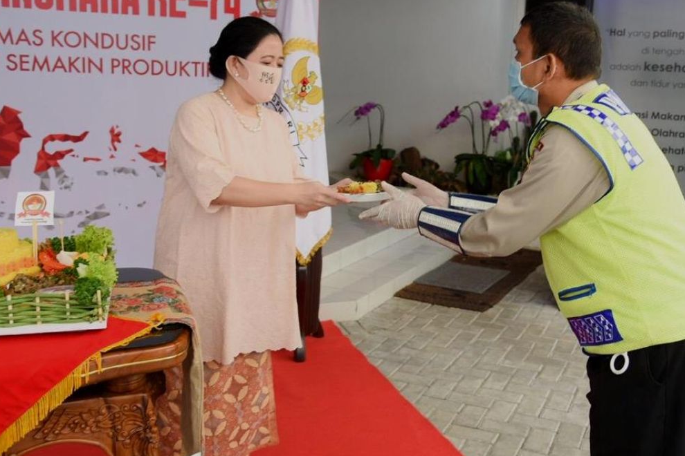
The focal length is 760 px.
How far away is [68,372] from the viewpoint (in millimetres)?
1507

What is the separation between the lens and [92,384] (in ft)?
5.65

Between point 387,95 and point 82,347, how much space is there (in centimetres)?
723

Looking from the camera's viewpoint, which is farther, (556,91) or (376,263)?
(376,263)

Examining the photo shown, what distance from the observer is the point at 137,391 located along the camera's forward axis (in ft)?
5.67

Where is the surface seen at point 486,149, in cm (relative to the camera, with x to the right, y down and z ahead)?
(152, -83, 804)

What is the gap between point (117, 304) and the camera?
1.81m

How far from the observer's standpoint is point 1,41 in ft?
11.5

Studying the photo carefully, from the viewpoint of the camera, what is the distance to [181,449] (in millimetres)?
2266

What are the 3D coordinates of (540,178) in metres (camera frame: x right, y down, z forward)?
(0.47, -0.12, 1.79)

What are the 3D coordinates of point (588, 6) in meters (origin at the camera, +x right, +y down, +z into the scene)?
(1.57, -1.42, 4.86)

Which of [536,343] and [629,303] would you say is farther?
[536,343]

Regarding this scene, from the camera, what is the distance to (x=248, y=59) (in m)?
2.34

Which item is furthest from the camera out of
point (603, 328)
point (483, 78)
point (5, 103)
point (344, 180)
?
point (483, 78)

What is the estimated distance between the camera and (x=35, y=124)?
3649 mm

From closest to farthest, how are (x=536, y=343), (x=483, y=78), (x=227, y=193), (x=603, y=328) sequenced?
(x=603, y=328)
(x=227, y=193)
(x=536, y=343)
(x=483, y=78)

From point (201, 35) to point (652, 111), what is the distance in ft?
9.57

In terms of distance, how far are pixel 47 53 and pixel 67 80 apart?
0.50 ft

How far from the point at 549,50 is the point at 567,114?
0.22 m

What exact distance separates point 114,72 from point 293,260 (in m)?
1.84

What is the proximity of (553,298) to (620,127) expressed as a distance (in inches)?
149

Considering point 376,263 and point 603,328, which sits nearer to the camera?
point 603,328

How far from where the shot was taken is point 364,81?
28.1 feet
